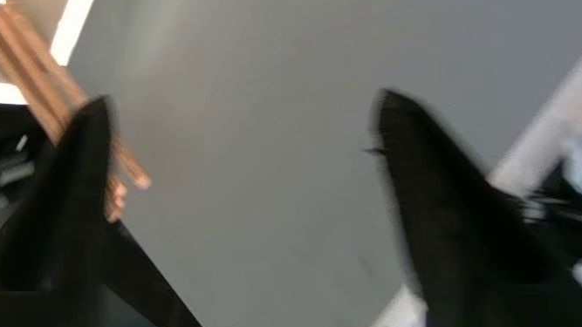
camera to the point at (325, 4) distance pls
Tell me briefly. -> Somewhere near 21.2 centimeters.
Of the point at (163, 84) and the point at (421, 14), which sits deeper in the scene? Tell me briefly. -> The point at (163, 84) is more distant.
Which of the point at (462, 75) and the point at (201, 242) is at the greater distance from the camera? Tell me briefly. -> I'd go with the point at (201, 242).
farther from camera: the point at (512, 46) than the point at (225, 230)? -> No.
